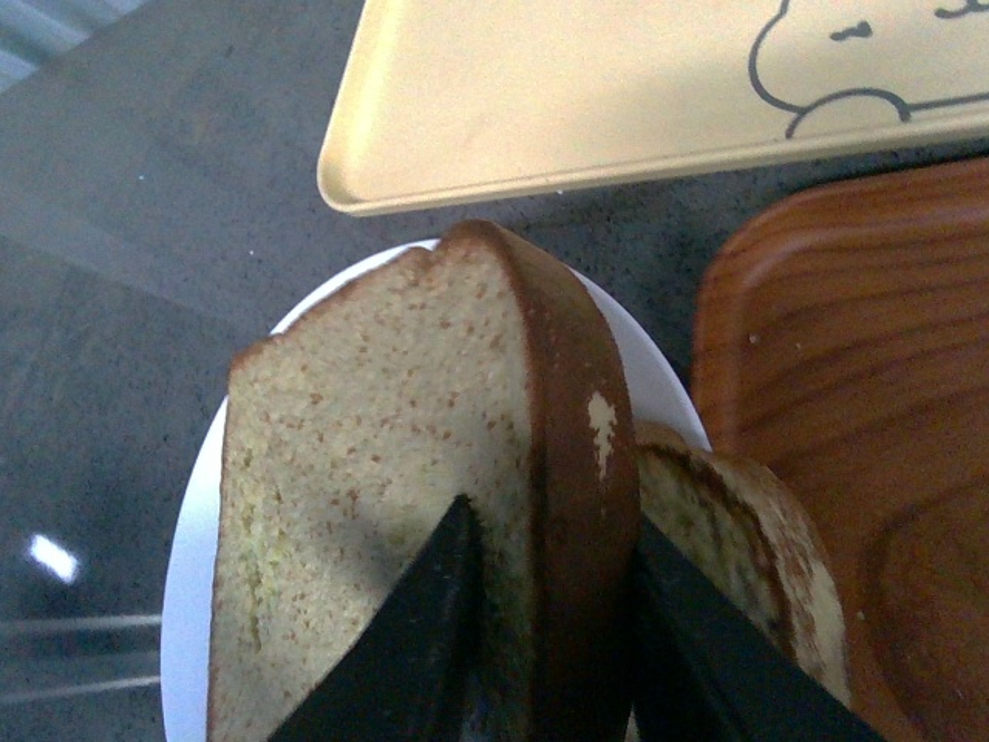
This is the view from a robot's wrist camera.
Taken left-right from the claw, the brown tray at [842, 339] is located 79 mm to the right.
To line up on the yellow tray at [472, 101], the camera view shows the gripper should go up.
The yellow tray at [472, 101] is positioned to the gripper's left.
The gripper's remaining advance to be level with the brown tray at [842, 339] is 61 mm.
